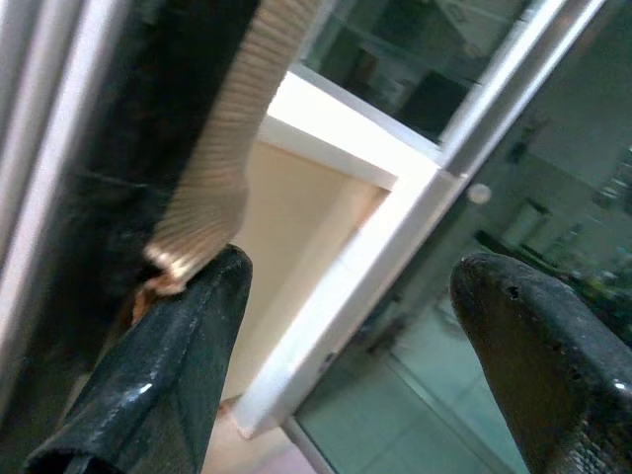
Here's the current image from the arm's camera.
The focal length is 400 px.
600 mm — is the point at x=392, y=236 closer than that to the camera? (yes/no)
No.
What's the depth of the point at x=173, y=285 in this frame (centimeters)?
Close to 7 cm.
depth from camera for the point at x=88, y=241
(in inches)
3 in or so.
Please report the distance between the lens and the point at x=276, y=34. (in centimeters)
7 cm or so.
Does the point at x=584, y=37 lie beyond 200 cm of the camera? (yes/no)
No.
